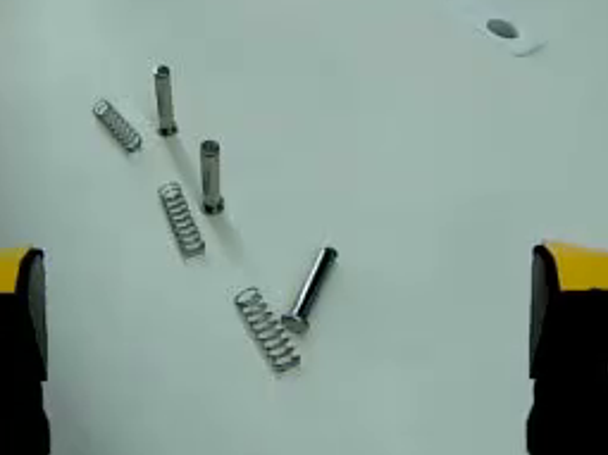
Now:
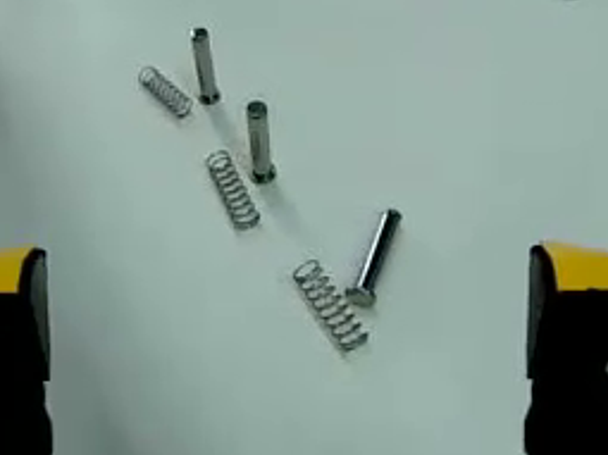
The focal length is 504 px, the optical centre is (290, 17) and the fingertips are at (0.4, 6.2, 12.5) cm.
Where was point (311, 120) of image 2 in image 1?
[260, 158]
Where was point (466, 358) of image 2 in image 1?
[391, 384]
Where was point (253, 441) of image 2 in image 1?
[192, 447]
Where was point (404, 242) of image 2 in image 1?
[338, 276]
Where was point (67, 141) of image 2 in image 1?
[28, 163]
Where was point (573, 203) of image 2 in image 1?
[505, 247]
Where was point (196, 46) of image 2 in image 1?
[158, 82]
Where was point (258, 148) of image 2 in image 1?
[209, 183]
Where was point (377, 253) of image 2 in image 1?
[313, 285]
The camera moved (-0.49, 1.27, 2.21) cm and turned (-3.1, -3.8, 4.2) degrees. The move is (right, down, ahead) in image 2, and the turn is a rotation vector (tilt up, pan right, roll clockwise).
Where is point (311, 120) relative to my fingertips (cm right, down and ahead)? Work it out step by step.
In image 1: (260, 158)
Lens distortion: small
Corrected for the turn = (260, 158) rotated by (3.1, 3.8, -4.2) degrees = (303, 129)
Parallax in y = 129 - 120 = 9 px, too small to triangulate
Depth: about 34.1 cm
Right of the camera = (x - centre x) * depth / focal length = (311 - 290) * 34.1 / 504 = 1.4 cm
Down from the camera = (y - centre y) * depth / focal length = (120 - 17) * 34.1 / 504 = 7.0 cm
From the fingertips = (right, down, depth) - fingertips = (1.4, 7.0, 34.1) - (0.4, 6.2, 12.5) = (1.0, 0.8, 21.6) cm
Would closing now pinch that exact spot? no
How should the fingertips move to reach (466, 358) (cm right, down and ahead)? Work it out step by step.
In image 1: (391, 384)
Lens distortion: too large to triangulate
Depth: about 19.6 cm
Right of the camera: about 8.7 cm
Down from the camera: about 16.8 cm
From the fingertips = (right, down, depth) - fingertips = (8.7, 16.8, 19.6) - (0.4, 6.2, 12.5) = (8.3, 10.6, 7.1) cm
Would closing now pinch that exact spot? no
